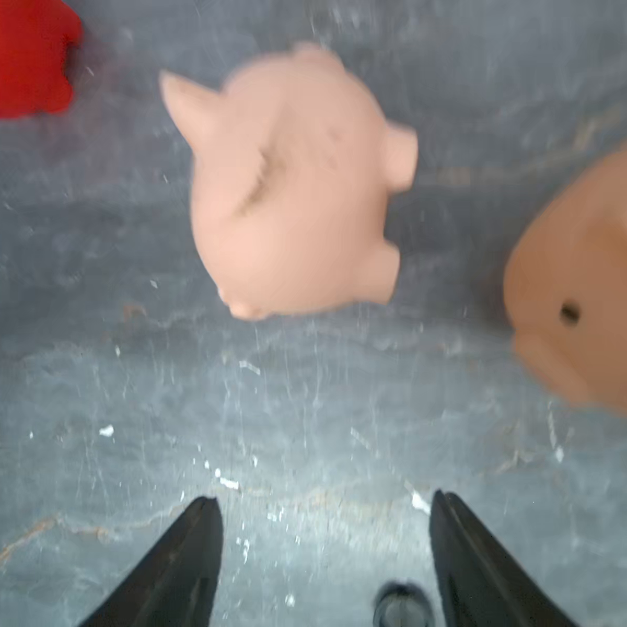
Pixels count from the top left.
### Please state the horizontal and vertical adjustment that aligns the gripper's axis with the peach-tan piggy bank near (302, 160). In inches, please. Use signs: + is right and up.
(-0.4, 3.0)

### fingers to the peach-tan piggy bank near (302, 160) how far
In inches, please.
4.6

